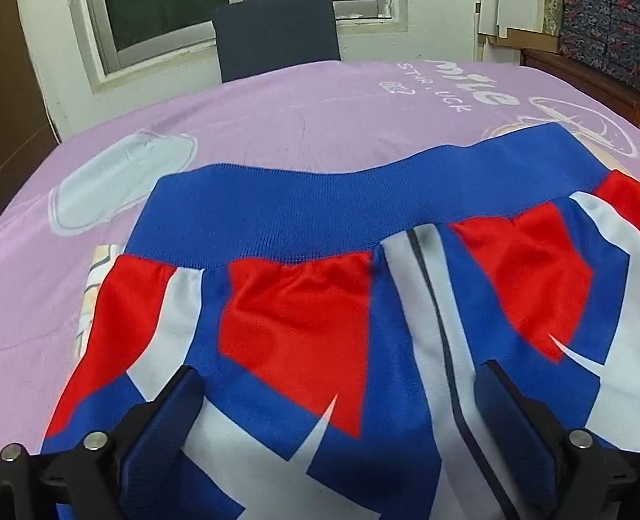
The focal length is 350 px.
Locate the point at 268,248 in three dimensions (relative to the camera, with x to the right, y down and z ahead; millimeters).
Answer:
(-20, -4, 131)

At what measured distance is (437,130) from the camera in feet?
0.928

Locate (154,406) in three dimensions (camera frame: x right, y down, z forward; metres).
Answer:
(-0.047, 0.040, 0.083)

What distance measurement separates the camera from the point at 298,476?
8.7 cm

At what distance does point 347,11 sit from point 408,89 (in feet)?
3.136

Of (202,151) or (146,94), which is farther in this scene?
(146,94)

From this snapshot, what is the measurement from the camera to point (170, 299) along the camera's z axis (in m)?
0.125

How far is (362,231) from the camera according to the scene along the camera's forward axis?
5.18 inches

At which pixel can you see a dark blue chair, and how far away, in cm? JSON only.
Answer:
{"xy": [276, 35], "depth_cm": 92.0}

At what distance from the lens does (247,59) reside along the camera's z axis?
948 mm

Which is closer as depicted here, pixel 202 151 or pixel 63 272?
pixel 63 272

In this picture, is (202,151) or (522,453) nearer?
(522,453)

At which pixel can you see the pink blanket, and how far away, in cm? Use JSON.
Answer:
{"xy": [282, 114], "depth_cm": 33.4}

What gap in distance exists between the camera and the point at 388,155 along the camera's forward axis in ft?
0.834

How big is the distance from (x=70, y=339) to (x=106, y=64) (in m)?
1.325

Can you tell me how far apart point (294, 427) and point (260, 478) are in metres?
0.019

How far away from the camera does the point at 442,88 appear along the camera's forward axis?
1.226 feet

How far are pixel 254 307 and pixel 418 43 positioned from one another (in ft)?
4.161

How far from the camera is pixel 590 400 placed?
79 mm
